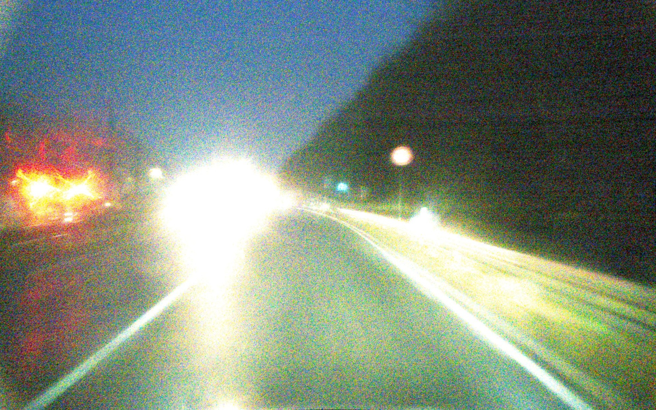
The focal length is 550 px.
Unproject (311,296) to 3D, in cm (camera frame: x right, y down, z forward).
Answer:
(-34, 140, 859)

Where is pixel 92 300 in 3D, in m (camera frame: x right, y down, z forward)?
(-3.65, 1.42, 8.37)

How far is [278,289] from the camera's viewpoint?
9.74 metres

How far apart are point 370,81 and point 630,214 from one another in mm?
10611

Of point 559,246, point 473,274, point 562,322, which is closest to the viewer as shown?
point 562,322

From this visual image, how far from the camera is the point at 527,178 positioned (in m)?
22.0

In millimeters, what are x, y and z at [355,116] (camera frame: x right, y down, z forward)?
(772, -2815, 19113)

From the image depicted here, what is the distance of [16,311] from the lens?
7518mm

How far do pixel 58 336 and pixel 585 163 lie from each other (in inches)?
617

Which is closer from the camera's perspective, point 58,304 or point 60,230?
point 58,304

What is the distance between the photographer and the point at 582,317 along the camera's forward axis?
5910mm

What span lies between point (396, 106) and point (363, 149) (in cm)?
181

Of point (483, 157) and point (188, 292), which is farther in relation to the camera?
point (483, 157)

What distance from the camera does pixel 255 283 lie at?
1029cm

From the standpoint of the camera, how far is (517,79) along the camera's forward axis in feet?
48.5

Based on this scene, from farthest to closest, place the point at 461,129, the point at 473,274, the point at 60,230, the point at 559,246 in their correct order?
the point at 461,129 > the point at 60,230 > the point at 559,246 > the point at 473,274

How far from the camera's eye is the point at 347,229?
19.4 metres

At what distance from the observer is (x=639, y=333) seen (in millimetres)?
5135

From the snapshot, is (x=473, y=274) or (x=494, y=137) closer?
(x=473, y=274)

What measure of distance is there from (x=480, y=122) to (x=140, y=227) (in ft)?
55.2

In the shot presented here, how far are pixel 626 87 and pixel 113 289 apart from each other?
11246mm

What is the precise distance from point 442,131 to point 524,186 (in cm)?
463

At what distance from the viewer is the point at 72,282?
1066 cm
